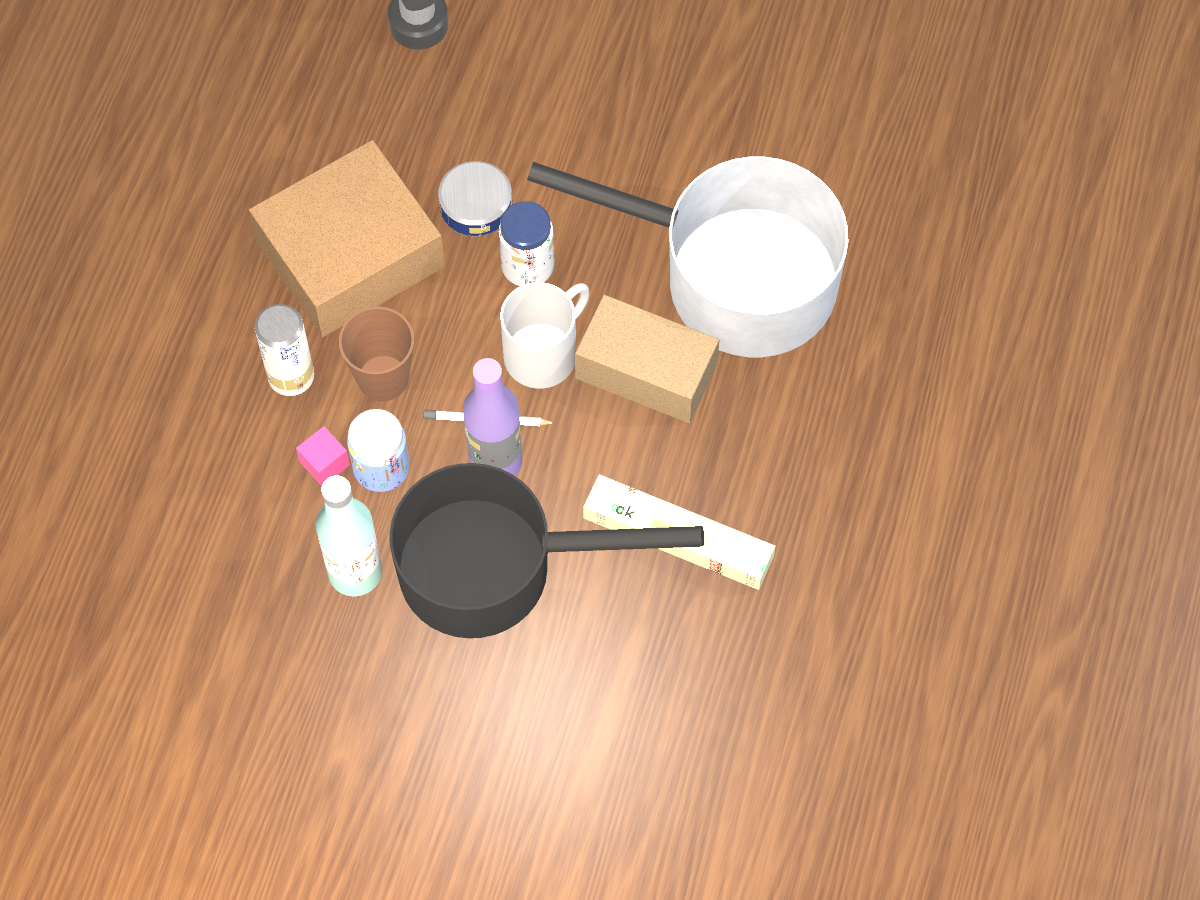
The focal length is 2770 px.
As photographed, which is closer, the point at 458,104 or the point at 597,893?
the point at 597,893

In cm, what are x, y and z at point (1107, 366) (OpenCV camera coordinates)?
(57.7, -9.5, 314.9)

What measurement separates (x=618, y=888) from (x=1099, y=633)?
59.7 centimetres

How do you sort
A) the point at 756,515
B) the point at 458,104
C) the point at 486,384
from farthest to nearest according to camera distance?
1. the point at 458,104
2. the point at 756,515
3. the point at 486,384

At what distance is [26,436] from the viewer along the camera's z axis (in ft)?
10.228

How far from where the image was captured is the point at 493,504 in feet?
10.098

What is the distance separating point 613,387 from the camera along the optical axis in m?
3.121

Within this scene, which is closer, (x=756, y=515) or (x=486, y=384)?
(x=486, y=384)

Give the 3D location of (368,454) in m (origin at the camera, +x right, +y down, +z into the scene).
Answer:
(-0.251, 0.005, 3.003)

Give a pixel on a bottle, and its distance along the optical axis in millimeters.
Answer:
[492,420], 2951 millimeters

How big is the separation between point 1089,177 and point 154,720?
1247 millimetres

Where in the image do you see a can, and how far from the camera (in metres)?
(474,198), 3.199 metres

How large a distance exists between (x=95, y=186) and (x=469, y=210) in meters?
0.446

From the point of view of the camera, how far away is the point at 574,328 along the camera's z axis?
3071 millimetres

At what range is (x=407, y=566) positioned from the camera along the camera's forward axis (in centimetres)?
304.8

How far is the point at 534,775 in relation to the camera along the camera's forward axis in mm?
2955

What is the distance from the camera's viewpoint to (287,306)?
3034 mm

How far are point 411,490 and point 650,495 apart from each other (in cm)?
26.6

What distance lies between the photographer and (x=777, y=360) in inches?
124.13
